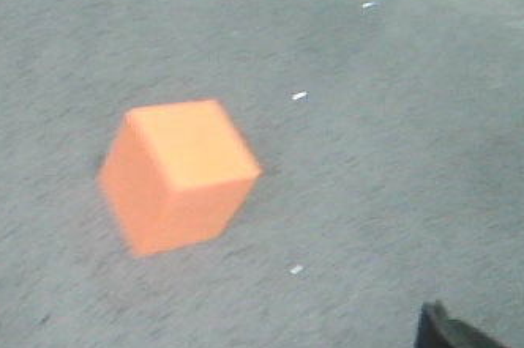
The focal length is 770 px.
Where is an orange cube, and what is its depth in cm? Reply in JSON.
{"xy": [177, 174], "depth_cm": 41.0}
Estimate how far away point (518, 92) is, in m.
0.715
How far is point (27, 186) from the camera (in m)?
0.448
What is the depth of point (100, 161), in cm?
48.0
